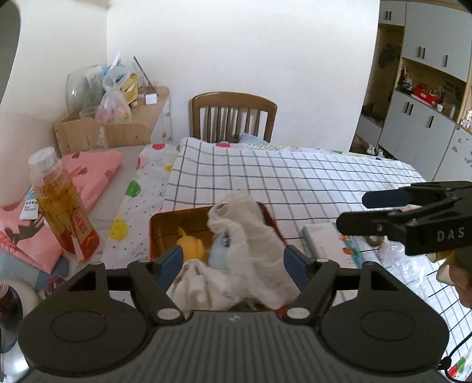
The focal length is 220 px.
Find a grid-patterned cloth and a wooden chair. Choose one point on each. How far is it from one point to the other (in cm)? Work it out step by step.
Grid-patterned cloth: pixel (294, 183), depth ≈ 51.6 cm
Wooden chair: pixel (233, 115), depth ≈ 118.0 cm
Gap in the image plane ≈ 44.7 cm
Depth gap = 118.0 - 51.6 = 66.4 cm
Total distance = √(gap in the image plane² + depth gap²) = √(44.7² + 66.4²) = 80.0 cm
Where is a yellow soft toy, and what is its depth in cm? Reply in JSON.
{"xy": [191, 246], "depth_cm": 29.2}
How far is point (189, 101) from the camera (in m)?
1.133
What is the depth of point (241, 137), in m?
1.133
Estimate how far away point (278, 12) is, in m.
0.859
